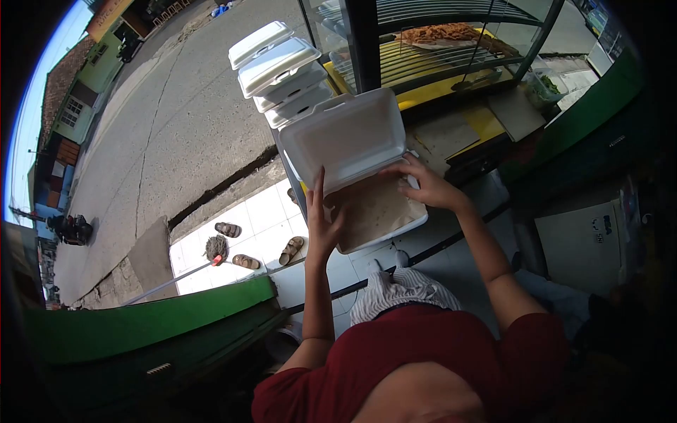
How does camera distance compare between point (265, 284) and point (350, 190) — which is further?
point (265, 284)

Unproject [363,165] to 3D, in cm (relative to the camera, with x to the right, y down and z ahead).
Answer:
(4.5, -7.5, 37.6)

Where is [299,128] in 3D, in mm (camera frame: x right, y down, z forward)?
(-59, -123, 317)

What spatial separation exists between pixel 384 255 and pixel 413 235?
0.236 metres

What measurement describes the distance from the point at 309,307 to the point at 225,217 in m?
1.576

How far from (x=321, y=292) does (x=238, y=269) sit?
4.715 feet

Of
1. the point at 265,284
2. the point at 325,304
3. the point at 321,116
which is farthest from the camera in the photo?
the point at 265,284

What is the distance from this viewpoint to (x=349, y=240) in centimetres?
39.9

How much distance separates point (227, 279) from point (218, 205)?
0.666 metres

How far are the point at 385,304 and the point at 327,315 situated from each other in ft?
0.485

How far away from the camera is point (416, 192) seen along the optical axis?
36.2 cm

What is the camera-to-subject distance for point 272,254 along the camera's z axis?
5.049ft

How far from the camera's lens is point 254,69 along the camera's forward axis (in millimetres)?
395

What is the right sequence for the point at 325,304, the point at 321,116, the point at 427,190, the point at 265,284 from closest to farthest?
the point at 321,116, the point at 427,190, the point at 325,304, the point at 265,284

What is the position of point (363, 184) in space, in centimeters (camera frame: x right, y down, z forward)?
(4.9, -4.4, 40.0)

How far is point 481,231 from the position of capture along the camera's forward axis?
1.066ft

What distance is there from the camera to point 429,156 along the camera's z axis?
554 mm

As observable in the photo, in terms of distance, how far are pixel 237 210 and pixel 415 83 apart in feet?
5.354

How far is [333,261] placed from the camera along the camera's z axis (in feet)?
4.697

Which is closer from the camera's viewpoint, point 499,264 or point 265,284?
point 499,264

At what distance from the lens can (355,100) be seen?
296 millimetres

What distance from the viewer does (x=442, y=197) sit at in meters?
0.327

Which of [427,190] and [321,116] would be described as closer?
[321,116]
